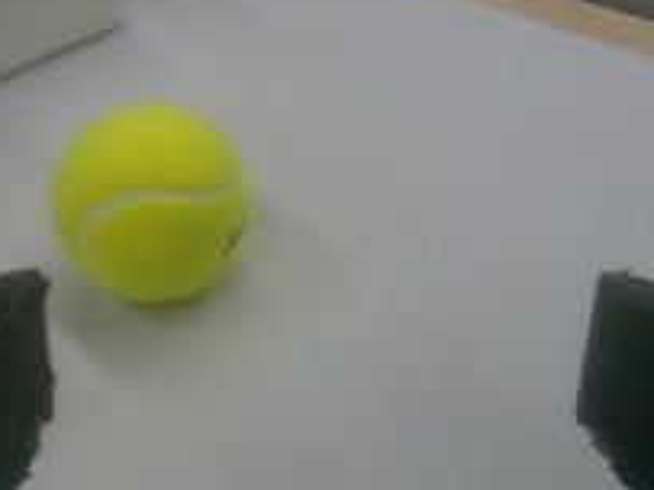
<question>Is a ball in the frame?</question>
<answer>Yes.</answer>
<question>is the spot at column 159, row 282 behind the spot at column 227, row 285 depth-wise</question>
<answer>No.</answer>
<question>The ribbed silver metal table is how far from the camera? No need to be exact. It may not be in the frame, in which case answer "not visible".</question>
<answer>not visible</answer>
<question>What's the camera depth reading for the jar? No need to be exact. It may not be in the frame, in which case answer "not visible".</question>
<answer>not visible</answer>
